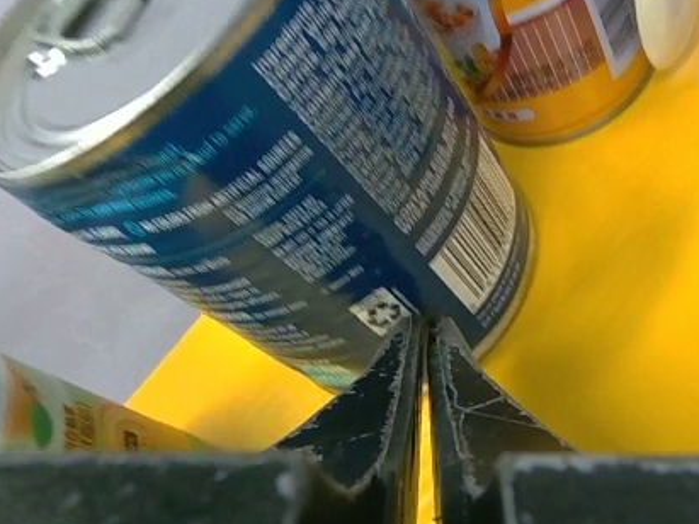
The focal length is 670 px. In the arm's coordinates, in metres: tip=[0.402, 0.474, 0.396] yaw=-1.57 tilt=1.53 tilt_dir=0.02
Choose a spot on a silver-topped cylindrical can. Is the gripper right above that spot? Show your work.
Silver-topped cylindrical can: pixel (215, 94)
Going straight down, the gripper lands at: (423, 337)
Gap right in the picture ≈ 0.000 m
Gap up in the picture ≈ 0.002 m
Picture right, in the arm's axes = (cos(yaw), sin(yaw)) = (cos(-1.57), sin(-1.57)) = (0.001, -1.000)
Picture up, in the arm's axes = (-sin(yaw), cos(yaw)) = (1.000, 0.001)
Move = gap right · picture right + gap up · picture up = 0.000 · (0.001, -1.000) + 0.002 · (1.000, 0.001) = (0.002, 0.000) m
New position = tip + move = (0.402, 0.474) + (0.002, 0.000) = (0.404, 0.474) m
Length of the move = √(0.002² + 0.000²) = 0.002 m
Lined up (within 0.02 m)? 0.002 < 0.02, so yes
